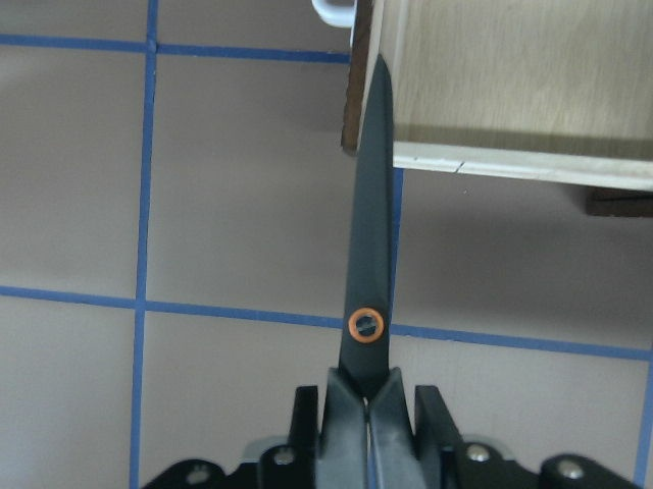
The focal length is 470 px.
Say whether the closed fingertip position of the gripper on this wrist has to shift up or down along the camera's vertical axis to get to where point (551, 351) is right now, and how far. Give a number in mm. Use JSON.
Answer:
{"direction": "down", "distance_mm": 39}

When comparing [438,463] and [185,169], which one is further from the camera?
[185,169]

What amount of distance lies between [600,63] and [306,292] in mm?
290

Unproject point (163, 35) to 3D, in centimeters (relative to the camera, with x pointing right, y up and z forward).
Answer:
(-15.6, 19.5, 44.0)

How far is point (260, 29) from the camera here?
430mm

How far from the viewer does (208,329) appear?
1.498ft

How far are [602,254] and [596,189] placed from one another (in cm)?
6.1

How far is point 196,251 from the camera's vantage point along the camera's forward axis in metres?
0.452

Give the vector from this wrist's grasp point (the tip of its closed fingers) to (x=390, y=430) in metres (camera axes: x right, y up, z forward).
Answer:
(0.007, 0.000, -0.014)

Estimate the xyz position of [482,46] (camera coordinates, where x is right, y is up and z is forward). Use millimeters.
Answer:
(97, 127, 303)

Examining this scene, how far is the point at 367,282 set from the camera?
147 millimetres

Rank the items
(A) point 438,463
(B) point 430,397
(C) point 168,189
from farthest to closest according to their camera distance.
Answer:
(C) point 168,189 → (B) point 430,397 → (A) point 438,463

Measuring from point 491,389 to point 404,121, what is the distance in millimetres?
264

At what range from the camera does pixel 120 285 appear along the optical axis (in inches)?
18.22

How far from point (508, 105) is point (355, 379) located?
0.228 metres

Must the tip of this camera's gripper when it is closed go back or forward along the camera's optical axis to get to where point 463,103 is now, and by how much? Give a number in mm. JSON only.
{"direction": "forward", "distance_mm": 147}

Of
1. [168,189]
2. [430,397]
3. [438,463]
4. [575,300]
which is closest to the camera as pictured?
[438,463]

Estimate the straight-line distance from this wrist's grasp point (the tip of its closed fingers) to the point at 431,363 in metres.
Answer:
0.292

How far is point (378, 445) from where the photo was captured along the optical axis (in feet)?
0.476

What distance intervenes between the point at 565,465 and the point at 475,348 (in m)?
0.338

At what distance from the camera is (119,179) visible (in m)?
0.455

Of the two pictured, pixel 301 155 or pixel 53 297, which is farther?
pixel 53 297

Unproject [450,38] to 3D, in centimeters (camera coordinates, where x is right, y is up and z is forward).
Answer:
(7.8, 13.4, 30.7)

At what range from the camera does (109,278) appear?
1.520ft

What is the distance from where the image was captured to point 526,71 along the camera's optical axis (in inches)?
11.71

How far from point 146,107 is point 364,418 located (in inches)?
15.67

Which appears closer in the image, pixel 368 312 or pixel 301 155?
pixel 368 312
